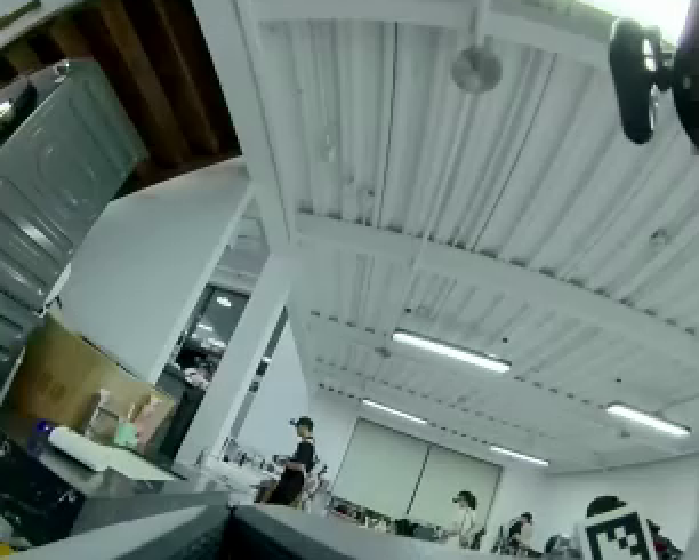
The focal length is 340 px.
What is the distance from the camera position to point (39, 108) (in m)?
0.764

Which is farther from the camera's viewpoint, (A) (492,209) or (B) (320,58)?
(A) (492,209)

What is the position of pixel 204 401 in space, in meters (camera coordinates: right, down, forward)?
(-1.083, 0.932, 2.371)

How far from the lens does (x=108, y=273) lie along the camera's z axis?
6.136 feet

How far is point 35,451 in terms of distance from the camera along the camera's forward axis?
444mm

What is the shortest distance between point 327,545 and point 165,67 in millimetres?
2324

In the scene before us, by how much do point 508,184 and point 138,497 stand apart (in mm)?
2474

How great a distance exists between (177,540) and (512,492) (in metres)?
5.946

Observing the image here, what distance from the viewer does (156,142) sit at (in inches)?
80.06

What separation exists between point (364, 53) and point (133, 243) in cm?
180.2

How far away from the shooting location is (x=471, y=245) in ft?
9.222

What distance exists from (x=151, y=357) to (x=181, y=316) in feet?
1.002

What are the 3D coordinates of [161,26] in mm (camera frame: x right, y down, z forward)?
(-861, -1397, 1473)

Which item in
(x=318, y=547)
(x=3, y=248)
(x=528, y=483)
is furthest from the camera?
(x=528, y=483)

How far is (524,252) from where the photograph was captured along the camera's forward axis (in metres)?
2.706

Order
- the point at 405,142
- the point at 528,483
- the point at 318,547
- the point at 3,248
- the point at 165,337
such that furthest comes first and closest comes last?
1. the point at 528,483
2. the point at 405,142
3. the point at 165,337
4. the point at 3,248
5. the point at 318,547

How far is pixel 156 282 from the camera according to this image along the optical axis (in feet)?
6.176

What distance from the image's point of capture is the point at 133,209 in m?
2.170

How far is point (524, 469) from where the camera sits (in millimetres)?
4772

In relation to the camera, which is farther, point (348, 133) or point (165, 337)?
point (348, 133)

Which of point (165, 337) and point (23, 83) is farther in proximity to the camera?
point (165, 337)

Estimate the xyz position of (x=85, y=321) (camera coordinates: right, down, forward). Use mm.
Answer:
(-1581, 209, 1674)

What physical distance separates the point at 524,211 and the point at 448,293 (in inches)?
47.85
